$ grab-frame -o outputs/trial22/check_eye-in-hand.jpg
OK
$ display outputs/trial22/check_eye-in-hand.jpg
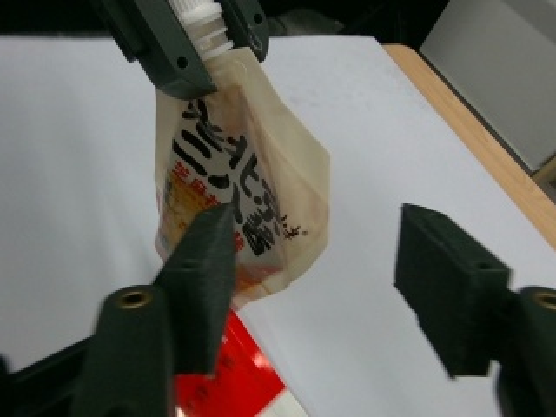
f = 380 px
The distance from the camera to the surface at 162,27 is 99 millimetres.
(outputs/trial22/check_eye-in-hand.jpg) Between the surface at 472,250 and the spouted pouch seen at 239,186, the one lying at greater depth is the spouted pouch seen at 239,186.
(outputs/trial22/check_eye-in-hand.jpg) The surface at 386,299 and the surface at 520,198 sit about 250 millimetres from each other.
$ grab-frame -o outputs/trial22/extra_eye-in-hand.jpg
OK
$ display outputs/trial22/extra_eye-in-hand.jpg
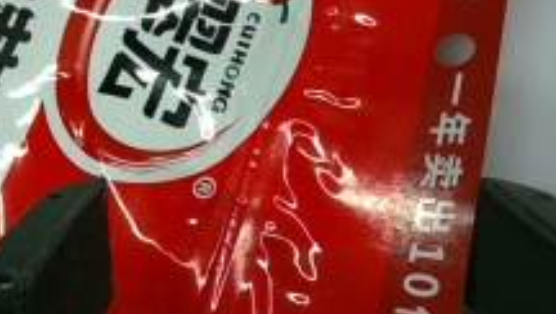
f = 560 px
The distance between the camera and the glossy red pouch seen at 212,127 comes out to 125 millimetres.
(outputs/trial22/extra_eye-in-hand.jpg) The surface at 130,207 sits 119 millimetres from the camera.
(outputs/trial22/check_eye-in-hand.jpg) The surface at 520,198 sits 428 millimetres from the camera.
